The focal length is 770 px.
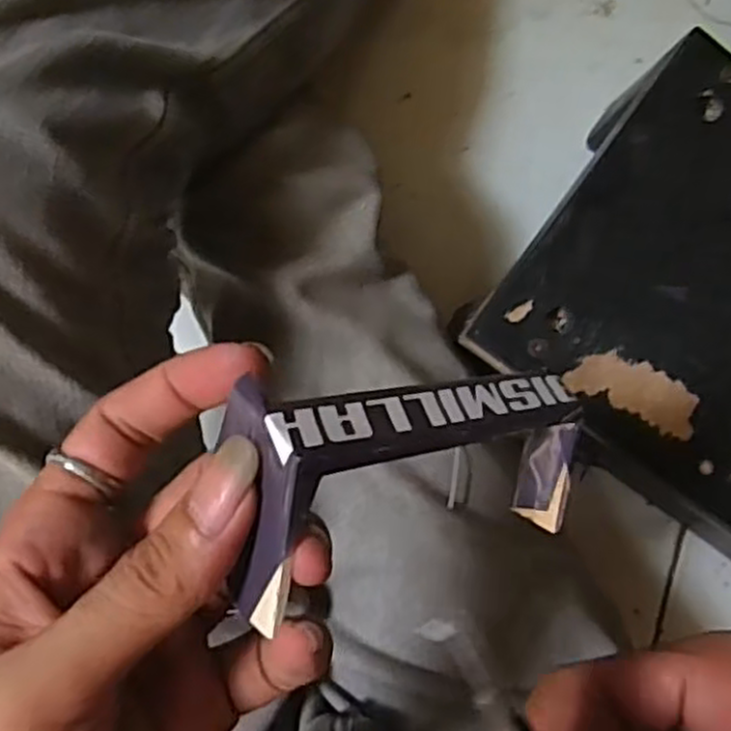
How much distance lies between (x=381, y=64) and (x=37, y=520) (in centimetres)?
39.4

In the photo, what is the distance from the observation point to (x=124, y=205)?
30.6 cm

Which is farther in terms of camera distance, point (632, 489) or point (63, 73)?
point (632, 489)

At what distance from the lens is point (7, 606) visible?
19.2cm

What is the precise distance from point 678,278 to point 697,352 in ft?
0.132

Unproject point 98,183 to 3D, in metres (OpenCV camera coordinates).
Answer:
(-0.098, -0.068, 0.298)

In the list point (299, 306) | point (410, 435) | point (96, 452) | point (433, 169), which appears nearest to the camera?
point (410, 435)

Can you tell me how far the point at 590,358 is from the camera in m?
0.381

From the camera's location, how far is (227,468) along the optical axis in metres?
0.183

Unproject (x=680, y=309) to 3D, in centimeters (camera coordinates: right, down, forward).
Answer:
(16.4, -2.9, 38.3)

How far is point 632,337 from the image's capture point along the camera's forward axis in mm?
382

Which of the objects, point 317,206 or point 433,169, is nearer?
point 317,206

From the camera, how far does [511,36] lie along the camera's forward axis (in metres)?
0.508

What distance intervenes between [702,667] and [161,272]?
10.22 inches

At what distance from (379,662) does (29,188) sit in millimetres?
270

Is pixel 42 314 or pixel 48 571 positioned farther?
pixel 42 314

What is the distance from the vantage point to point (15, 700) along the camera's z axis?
16.7 cm

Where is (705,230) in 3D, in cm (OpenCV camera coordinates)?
(17.7, -7.0, 37.9)

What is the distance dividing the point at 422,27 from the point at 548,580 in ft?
1.184

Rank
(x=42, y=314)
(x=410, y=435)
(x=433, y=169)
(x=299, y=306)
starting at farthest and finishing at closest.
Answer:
(x=433, y=169), (x=299, y=306), (x=42, y=314), (x=410, y=435)

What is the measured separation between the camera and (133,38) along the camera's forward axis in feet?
1.040

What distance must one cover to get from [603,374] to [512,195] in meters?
0.166

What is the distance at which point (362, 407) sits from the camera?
19.4 centimetres
